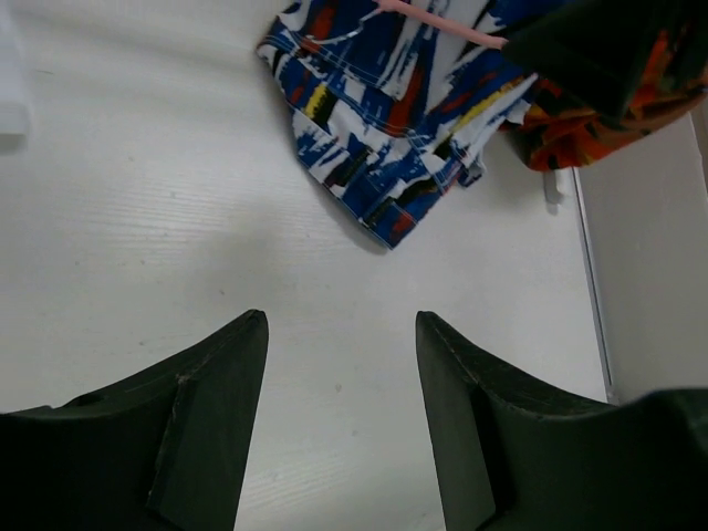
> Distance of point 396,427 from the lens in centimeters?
43.9 cm.
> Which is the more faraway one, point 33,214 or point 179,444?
Point 33,214.
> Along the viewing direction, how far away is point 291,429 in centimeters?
37.8 cm.
